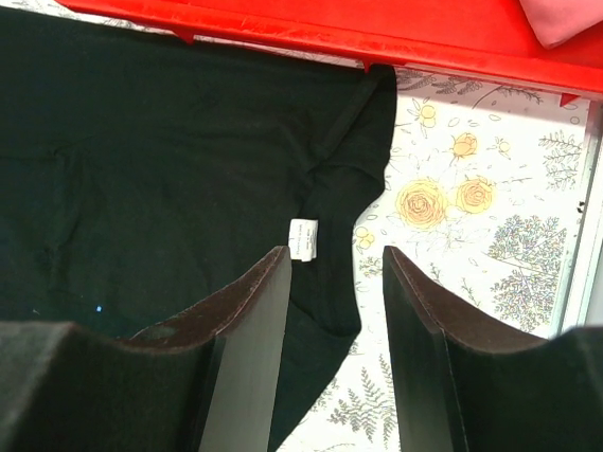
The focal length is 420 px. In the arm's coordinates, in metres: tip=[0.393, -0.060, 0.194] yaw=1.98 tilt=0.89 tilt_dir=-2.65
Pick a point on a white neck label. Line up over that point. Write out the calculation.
White neck label: at (304, 239)
Where the gripper would land: (361, 231)
Offset right in the picture ≈ -0.042 m
Offset up in the picture ≈ -0.007 m
Picture right, in the arm's axes = (cos(yaw), sin(yaw)) = (cos(1.98), sin(1.98)) = (-0.398, 0.917)
Picture up, in the arm's axes = (-sin(yaw), cos(yaw)) = (-0.917, -0.398)
Move = offset right × picture right + offset up × picture up = -0.042 × (-0.398, 0.917) + (-0.007) × (-0.917, -0.398) = (0.023, -0.036) m
Goal = tip + move = (0.393, -0.060) + (0.023, -0.036) = (0.416, -0.096) m
Length of the move = √(0.023² + (-0.036)²) = 0.043 m
Lined up to begin with (within 0.02 m)? 0.043 ≥ 0.02, so no
